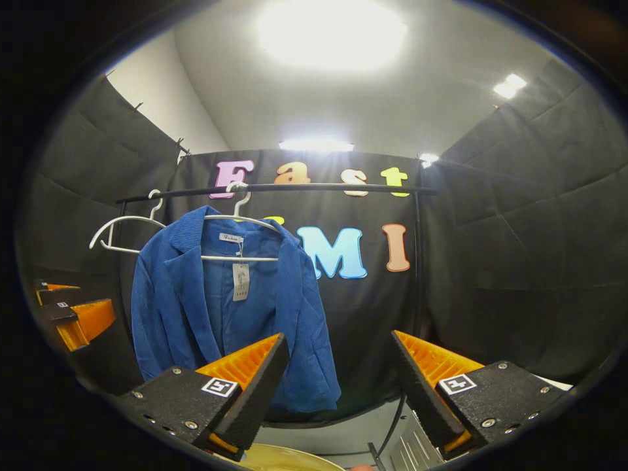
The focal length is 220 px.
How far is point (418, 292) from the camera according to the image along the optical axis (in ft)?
3.09

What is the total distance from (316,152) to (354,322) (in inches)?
49.07

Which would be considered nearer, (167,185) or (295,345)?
(295,345)

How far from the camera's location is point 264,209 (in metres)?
1.19

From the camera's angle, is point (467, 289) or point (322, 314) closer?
point (322, 314)

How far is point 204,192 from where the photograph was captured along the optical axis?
448mm

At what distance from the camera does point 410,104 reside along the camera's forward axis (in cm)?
191.7

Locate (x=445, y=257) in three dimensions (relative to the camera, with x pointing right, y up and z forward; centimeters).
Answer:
(64.0, -12.1, 88.0)

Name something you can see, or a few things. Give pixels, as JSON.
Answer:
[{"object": "hanger", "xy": [238, 217]}]

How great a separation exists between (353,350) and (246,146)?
3365 mm

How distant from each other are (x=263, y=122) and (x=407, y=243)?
260.6 centimetres

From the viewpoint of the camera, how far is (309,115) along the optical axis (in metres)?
2.34

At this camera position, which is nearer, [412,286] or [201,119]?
[412,286]

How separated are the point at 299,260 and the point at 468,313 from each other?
757mm

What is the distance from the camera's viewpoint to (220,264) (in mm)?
406

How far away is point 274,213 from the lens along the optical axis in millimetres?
1170

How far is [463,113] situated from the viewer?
178.2 cm

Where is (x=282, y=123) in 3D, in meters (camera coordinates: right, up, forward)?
(-0.481, 1.735, 2.499)
